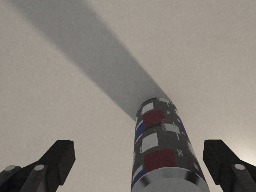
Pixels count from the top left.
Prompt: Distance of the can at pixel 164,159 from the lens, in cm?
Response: Estimated at 12.9 cm.

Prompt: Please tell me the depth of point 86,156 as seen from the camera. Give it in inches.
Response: It's roughly 11.1 in from the lens.

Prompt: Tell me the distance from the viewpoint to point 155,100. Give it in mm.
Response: 232 mm from the camera.

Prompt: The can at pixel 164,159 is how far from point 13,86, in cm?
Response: About 21.6 cm apart.

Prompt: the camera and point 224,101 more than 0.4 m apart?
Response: Nope

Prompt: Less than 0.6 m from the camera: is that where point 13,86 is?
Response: Yep

